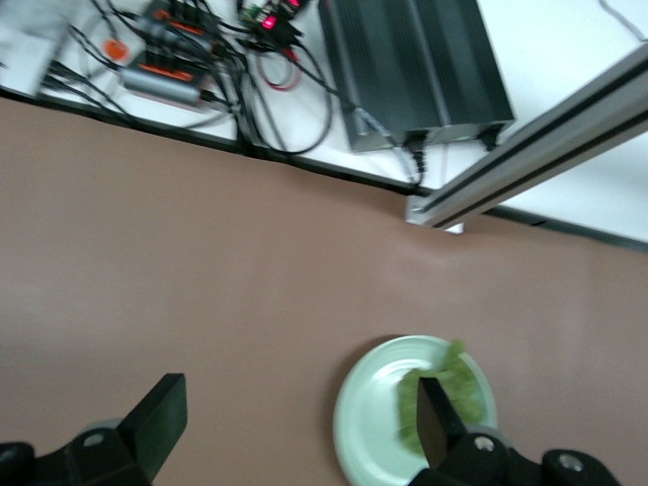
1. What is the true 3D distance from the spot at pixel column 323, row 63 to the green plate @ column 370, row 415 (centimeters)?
Somewhere around 46.7 centimetres.
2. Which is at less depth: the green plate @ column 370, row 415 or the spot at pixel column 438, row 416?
Should be the spot at pixel column 438, row 416.
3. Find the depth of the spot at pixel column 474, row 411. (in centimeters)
I'd estimate 48.0 centimetres.
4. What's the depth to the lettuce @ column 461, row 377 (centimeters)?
Roughly 48.5 centimetres.
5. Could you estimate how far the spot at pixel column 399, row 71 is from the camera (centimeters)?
Approximately 50.0 centimetres.
